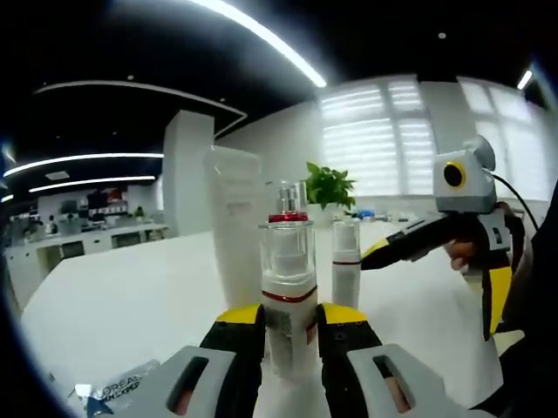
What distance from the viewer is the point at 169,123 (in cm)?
236.0

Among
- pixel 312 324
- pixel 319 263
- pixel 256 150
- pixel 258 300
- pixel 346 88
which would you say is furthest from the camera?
pixel 256 150

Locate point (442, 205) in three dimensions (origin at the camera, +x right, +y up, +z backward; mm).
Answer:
(173, 17, -153)

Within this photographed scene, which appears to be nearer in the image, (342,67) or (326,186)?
(326,186)

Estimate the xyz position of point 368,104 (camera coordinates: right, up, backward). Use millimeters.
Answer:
(1118, 1617, -2017)

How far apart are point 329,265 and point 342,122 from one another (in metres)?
2.49

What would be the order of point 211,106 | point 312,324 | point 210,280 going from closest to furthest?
point 312,324 < point 210,280 < point 211,106

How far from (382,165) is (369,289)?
2.27m

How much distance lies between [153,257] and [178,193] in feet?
7.08

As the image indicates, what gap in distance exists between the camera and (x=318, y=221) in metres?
0.95

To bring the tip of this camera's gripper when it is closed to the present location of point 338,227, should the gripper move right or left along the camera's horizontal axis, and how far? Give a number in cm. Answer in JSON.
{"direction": "right", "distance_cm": 5.1}

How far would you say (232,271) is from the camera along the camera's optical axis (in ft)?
0.41

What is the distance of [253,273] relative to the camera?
0.14 metres

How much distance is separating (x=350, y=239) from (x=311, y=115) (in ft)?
9.35

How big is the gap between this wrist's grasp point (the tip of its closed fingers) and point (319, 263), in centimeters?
29.4

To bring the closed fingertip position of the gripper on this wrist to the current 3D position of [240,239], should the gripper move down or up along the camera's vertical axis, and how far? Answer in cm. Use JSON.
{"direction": "up", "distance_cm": 3.7}

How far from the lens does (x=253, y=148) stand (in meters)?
3.12

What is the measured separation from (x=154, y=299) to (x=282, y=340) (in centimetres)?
26.2

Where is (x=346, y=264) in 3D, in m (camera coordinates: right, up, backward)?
(0.055, -0.042, -0.165)

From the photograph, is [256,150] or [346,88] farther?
[256,150]

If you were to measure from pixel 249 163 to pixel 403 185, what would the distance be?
2.37 metres

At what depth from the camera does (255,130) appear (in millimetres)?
3054

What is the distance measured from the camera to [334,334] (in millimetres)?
75

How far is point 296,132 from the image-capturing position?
2.65 metres

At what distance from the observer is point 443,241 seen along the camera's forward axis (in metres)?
0.16

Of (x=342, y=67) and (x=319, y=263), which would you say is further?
(x=342, y=67)

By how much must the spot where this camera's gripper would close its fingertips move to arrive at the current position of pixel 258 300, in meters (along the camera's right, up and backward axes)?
(-0.021, -0.013, -0.012)
